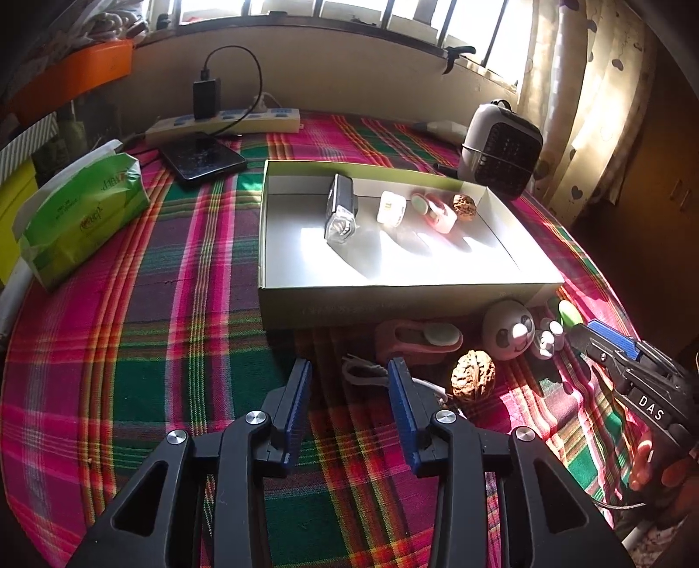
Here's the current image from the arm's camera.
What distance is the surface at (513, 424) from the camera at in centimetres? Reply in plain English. I'd estimate 13.5cm.
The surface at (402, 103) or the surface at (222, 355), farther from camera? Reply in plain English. The surface at (402, 103) is farther.
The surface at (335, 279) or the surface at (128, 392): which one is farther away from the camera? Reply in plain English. It would be the surface at (335, 279).
